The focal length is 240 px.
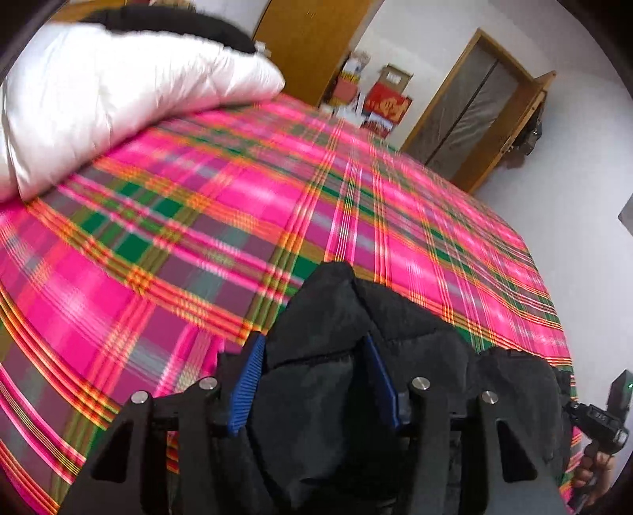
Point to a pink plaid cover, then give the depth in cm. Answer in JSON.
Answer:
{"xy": [237, 206], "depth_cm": 30.9}

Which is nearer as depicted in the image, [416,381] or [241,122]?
[416,381]

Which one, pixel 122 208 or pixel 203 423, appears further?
pixel 122 208

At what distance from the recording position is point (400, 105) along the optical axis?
71.12 inches

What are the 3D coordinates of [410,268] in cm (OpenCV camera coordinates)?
(15.8, -0.6, 37.4)

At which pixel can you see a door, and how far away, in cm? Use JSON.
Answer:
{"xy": [475, 107], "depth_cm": 181.2}

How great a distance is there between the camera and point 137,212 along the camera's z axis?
235mm

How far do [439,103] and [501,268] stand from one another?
2395 mm

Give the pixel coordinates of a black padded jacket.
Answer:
[328, 317]

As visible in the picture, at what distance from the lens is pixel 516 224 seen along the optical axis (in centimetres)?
146.3

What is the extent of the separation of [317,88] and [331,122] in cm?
124.8

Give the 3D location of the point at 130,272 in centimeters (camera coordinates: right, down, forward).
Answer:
(-18.4, 0.0, 19.5)

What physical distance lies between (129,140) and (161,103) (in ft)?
0.314

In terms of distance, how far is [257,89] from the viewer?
571mm

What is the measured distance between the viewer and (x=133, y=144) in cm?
30.4

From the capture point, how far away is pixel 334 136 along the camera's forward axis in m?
0.683

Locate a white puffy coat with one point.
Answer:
(119,87)

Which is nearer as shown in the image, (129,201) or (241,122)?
(129,201)

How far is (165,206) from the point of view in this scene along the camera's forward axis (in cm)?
25.8

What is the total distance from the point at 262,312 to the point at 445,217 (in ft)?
2.019

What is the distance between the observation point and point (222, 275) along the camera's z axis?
9.47 inches
